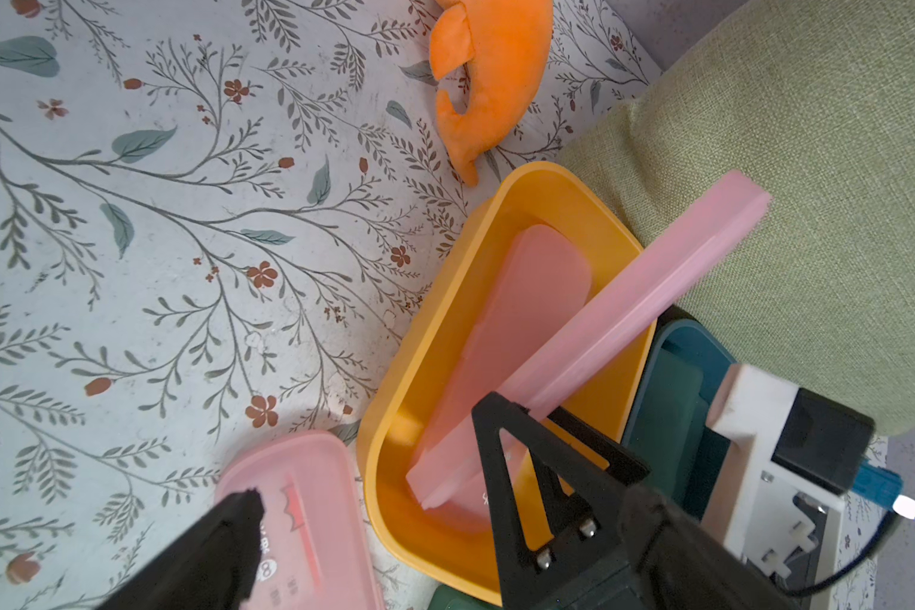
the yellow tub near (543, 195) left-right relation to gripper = Right.
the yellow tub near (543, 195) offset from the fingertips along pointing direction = 22.1 cm.
